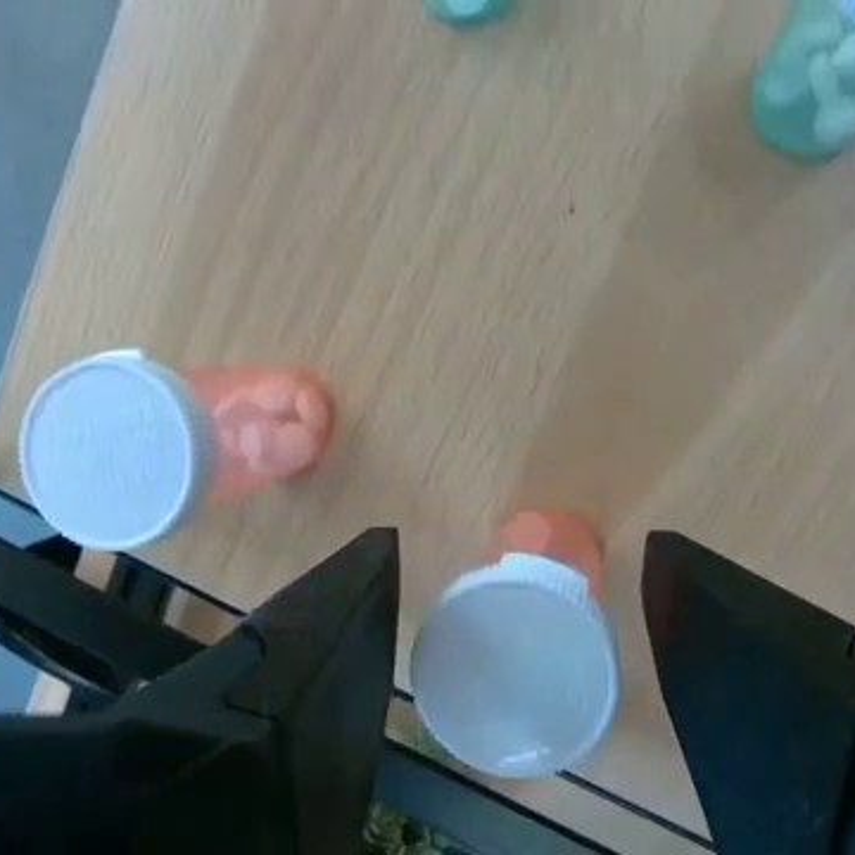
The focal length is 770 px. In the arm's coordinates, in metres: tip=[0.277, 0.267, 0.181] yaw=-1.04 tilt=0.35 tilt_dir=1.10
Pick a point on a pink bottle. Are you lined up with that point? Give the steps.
Pink bottle: pixel (509, 654)
Spot straight below the gripper: (536, 568)
Offset right in the picture ≈ -0.001 m
Offset up in the picture ≈ -0.008 m
Picture right, in the arm's axes = (cos(yaw), sin(yaw)) = (cos(-1.04), sin(-1.04)) = (0.506, -0.862)
Picture up, in the arm's axes = (-sin(yaw), cos(yaw)) = (0.862, 0.506)
Move = offset right × picture right + offset up × picture up = -0.001 × (0.506, -0.862) + (-0.008) × (0.862, 0.506) = (-0.007, -0.003) m
Target = tip + move = (0.277, 0.267) + (-0.007, -0.003) = (0.270, 0.264) m
Length of the move = √((-0.007)² + (-0.003)²) = 0.008 m
Lined up (within 0.02 m)? 0.008 < 0.02, so yes
